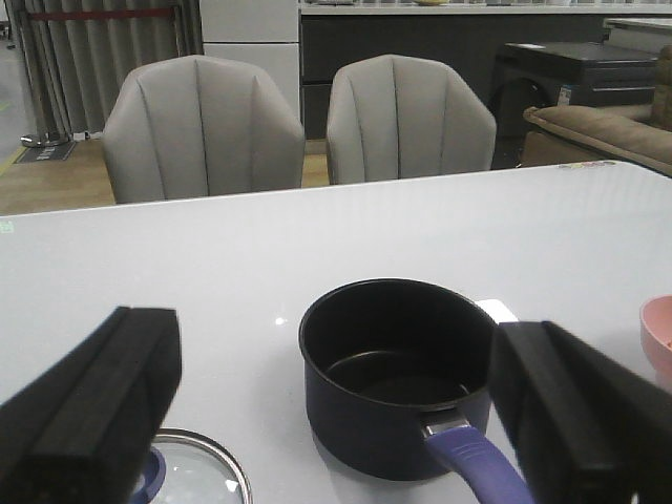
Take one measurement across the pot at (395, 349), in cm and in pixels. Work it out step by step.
True span ≈ 17.6 cm
Edge pixels: (382, 280), (424, 478)
Span in pixels = √((424 − 382)² + (478 − 280)²) = 202 px
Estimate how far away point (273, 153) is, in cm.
132.4
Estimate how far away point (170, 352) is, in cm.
10.0
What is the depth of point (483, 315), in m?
0.45
